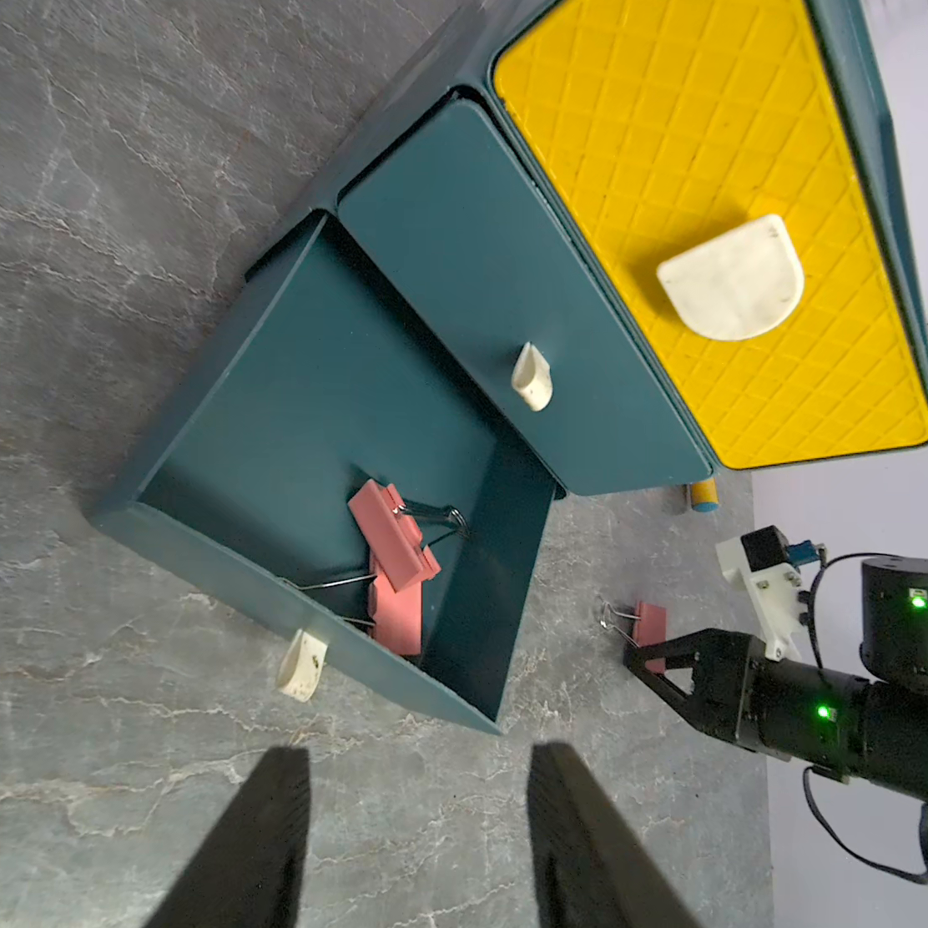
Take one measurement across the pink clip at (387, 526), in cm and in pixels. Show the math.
Physical size ≈ 5.4 cm
Edges: (364, 484), (418, 584)
Apparent size = √((418 - 364)² + (584 - 484)²) = 114 px
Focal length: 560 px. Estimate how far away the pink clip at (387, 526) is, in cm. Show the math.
Distance = focal length · physical size / apparent size = 560 · 5.4 / 114 = 26.5 cm
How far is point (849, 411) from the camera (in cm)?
19.9
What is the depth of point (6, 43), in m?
0.216
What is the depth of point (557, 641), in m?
0.398
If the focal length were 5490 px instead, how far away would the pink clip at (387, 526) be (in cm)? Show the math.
Distance = focal length · physical size / apparent size = 5490 · 5.4 / 114 = 260.1 cm
